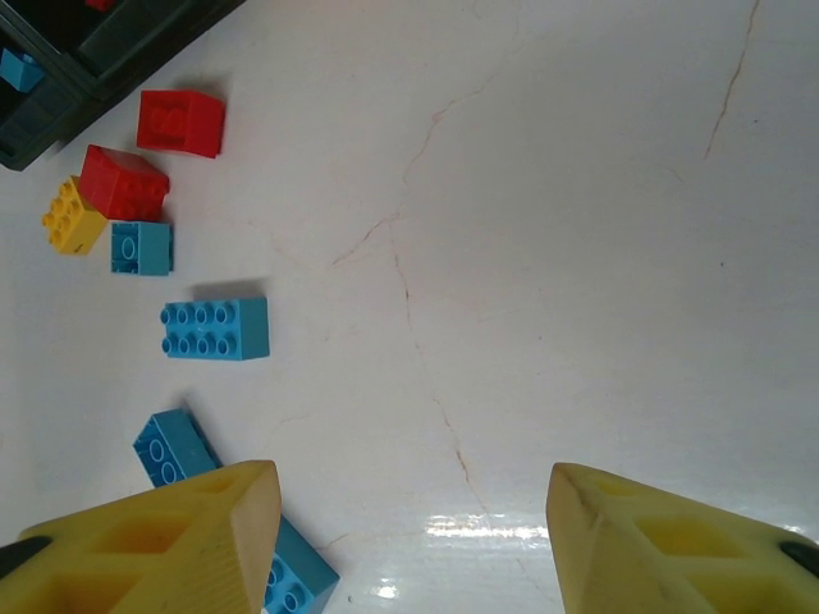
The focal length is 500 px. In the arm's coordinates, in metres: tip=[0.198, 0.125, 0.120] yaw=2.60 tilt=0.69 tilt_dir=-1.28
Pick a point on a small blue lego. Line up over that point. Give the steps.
Small blue lego: at (21, 69)
Spot straight below the gripper: (565, 392)
Gap right in the image ≈ -0.333 m
Gap up in the image ≈ 0.178 m
Image right, in the arm's axes = (cos(yaw), sin(yaw)) = (cos(2.60), sin(2.60)) = (-0.857, 0.516)
Image up, in the arm's axes = (-sin(yaw), cos(yaw)) = (-0.516, -0.857)
Move = gap right × image right + gap up × image up = -0.333 × (-0.857, 0.516) + 0.178 × (-0.516, -0.857) = (0.194, -0.324) m
Target = tip + move = (0.198, 0.125) + (0.194, -0.324) = (0.392, -0.199) m
Distance to move = √(0.194² + (-0.324)²) = 0.378 m
Lined up before moving (within 0.02 m)? 0.378 ≥ 0.02, so no
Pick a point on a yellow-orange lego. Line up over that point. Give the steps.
Yellow-orange lego: at (74, 224)
Spot straight below the gripper: (565, 392)
Gap right in the image ≈ -0.321 m
Gap up in the image ≈ 0.081 m
Image right, in the arm's axes = (cos(yaw), sin(yaw)) = (cos(2.60), sin(2.60)) = (-0.857, 0.516)
Image up, in the arm's axes = (-sin(yaw), cos(yaw)) = (-0.516, -0.857)
Move = gap right × image right + gap up × image up = -0.321 × (-0.857, 0.516) + 0.081 × (-0.516, -0.857) = (0.233, -0.235) m
Target = tip + move = (0.198, 0.125) + (0.233, -0.235) = (0.431, -0.110) m
Distance to move = √(0.233² + (-0.235)²) = 0.331 m
Lined up before moving (within 0.02 m)? 0.331 ≥ 0.02, so no
